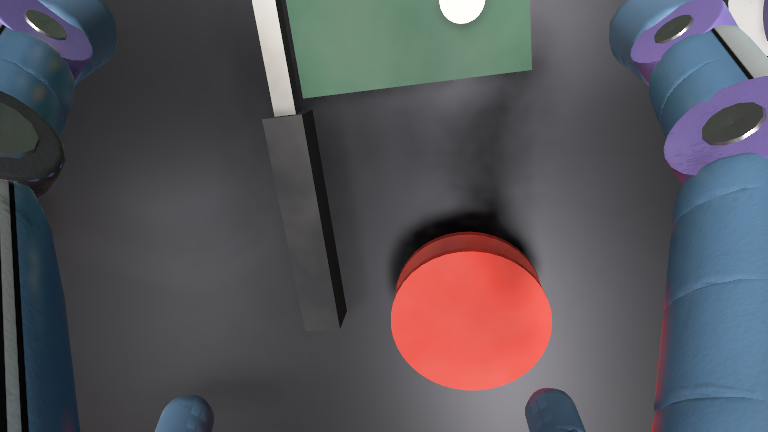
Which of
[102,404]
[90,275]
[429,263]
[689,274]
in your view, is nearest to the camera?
[689,274]

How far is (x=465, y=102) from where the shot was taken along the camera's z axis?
10.30 inches

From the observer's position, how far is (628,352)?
29.9 centimetres

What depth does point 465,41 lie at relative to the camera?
24.1 cm

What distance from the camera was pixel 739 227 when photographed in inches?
2.50

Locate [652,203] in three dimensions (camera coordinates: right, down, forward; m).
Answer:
(0.150, -0.007, 0.267)

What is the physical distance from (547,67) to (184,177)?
220mm

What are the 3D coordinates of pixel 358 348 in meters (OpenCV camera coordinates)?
(-0.017, 0.089, 0.321)

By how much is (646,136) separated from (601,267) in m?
0.079

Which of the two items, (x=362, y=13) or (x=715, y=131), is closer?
(x=715, y=131)

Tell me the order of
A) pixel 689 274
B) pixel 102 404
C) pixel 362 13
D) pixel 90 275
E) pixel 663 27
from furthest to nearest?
pixel 102 404, pixel 90 275, pixel 362 13, pixel 663 27, pixel 689 274

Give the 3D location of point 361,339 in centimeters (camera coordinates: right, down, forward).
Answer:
(-1.5, 8.2, 31.9)

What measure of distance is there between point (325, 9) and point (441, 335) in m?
0.188

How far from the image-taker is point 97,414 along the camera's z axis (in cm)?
36.9

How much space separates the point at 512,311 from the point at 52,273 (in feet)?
0.773

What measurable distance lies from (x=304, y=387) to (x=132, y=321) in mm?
129

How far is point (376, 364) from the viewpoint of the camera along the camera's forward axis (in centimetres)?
32.4

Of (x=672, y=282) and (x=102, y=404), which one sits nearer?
(x=672, y=282)

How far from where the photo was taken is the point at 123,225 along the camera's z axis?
31.2 centimetres

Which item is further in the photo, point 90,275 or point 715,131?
point 90,275

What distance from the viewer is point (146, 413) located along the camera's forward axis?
0.363 metres

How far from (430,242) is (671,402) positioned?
230 millimetres

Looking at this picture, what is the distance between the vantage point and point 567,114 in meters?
0.257
